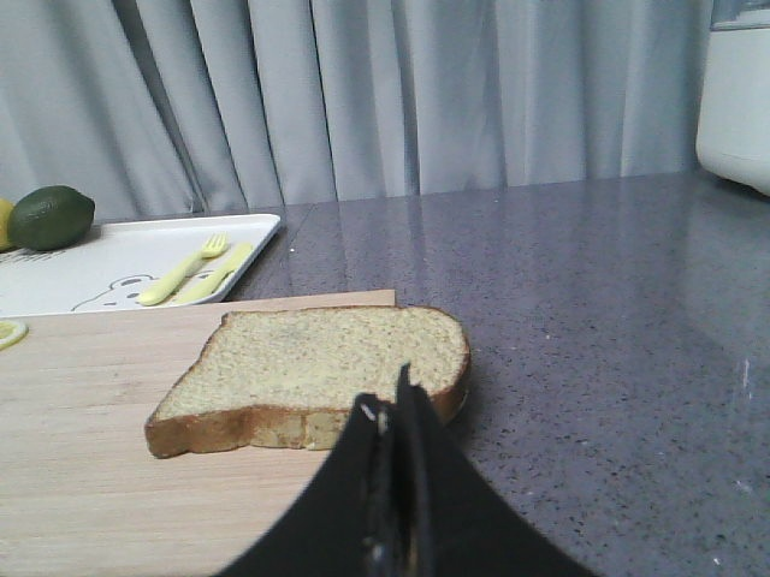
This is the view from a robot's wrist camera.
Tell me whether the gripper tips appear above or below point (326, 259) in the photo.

Below.

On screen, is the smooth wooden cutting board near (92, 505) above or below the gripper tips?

Below.

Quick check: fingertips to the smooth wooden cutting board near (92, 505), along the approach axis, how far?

9.1 centimeters.

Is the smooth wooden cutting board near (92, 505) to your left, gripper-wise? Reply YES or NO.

YES.

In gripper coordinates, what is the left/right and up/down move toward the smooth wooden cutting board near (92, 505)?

Left 11.8 centimeters / down 9.8 centimeters.

